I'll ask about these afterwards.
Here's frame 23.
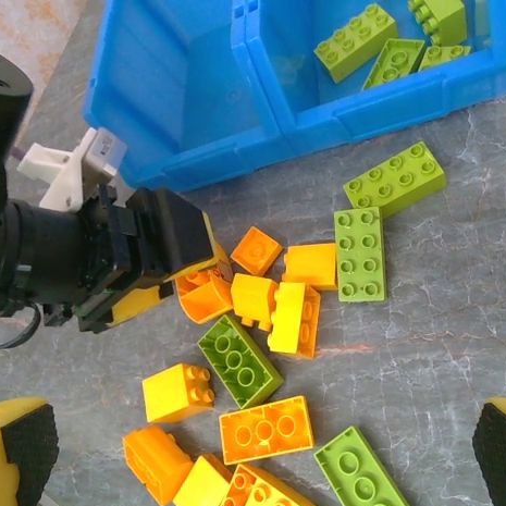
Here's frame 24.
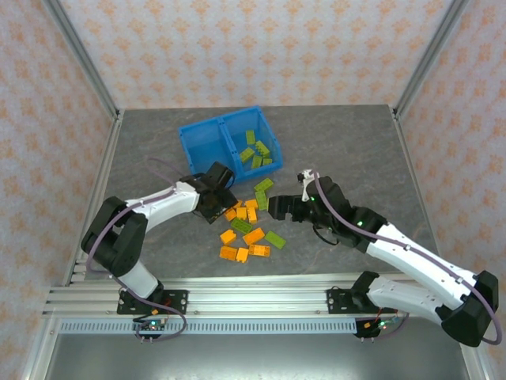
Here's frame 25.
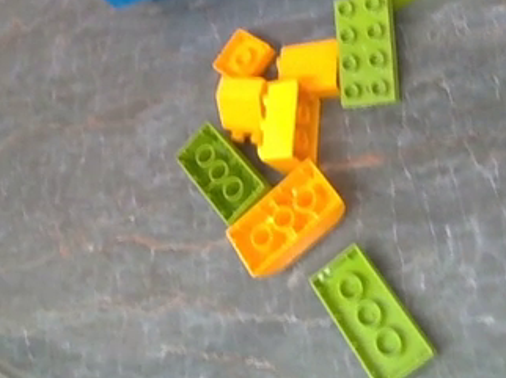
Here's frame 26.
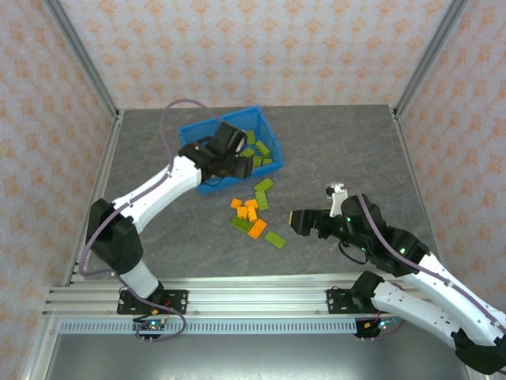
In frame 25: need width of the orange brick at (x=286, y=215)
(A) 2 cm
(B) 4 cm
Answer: (B) 4 cm
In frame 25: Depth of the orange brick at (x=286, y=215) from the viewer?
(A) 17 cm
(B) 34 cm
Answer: (B) 34 cm
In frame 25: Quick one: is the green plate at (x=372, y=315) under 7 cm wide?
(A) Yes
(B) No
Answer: (A) Yes
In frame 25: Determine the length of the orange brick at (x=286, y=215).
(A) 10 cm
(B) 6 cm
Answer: (B) 6 cm
